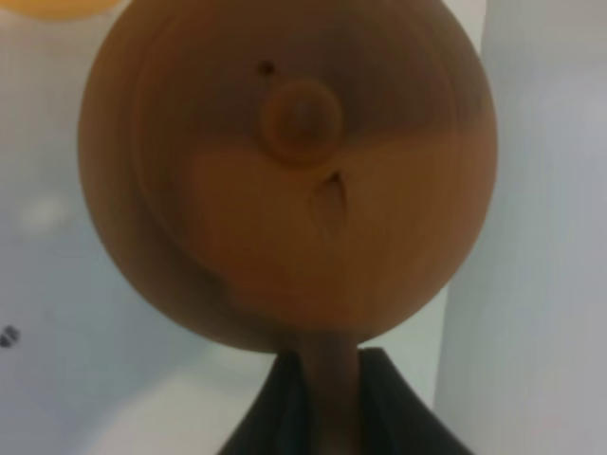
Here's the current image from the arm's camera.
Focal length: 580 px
The estimated depth of the surface at (x=452, y=389) from the camera is 358 mm.
Along the camera's viewing axis, the surface at (x=458, y=388) is 357 mm out.
The photo places the surface at (x=129, y=343) at a depth of 194 mm.
Comparing the surface at (x=41, y=162) with the surface at (x=122, y=424), the object at greater depth is the surface at (x=122, y=424).
From where the picture was taken, the surface at (x=103, y=413) is about 192 mm away.
The actual distance between the surface at (x=103, y=413) and the surface at (x=122, y=424) is close to 10 mm.
The distance between the lens and the surface at (x=403, y=422) is 87 mm.
